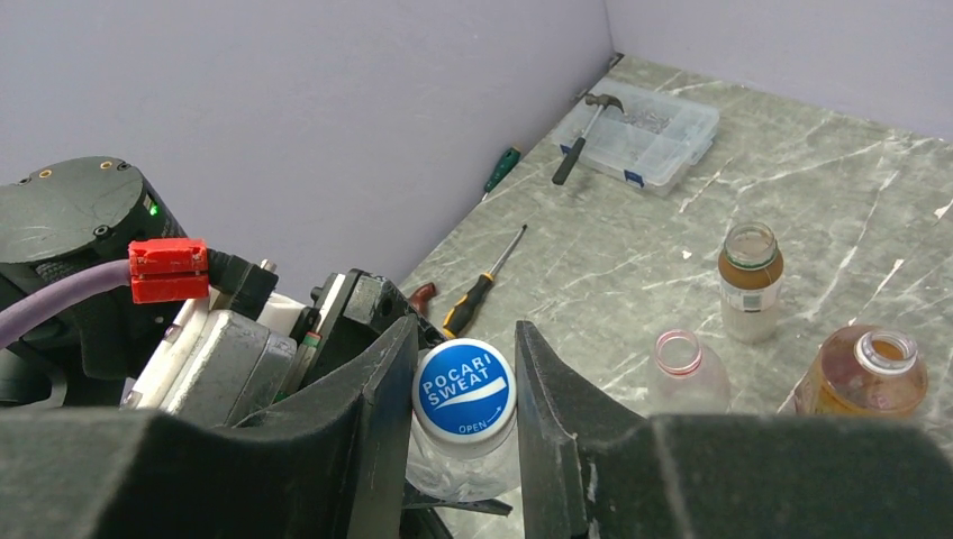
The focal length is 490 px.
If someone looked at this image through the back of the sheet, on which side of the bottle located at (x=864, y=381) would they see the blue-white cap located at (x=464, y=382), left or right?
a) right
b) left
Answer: a
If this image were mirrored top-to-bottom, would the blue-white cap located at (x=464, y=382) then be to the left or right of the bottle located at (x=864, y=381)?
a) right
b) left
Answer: b
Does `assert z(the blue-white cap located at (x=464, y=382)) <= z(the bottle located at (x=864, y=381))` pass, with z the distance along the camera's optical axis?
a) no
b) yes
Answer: b
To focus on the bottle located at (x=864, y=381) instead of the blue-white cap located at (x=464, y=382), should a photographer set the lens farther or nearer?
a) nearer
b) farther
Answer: b
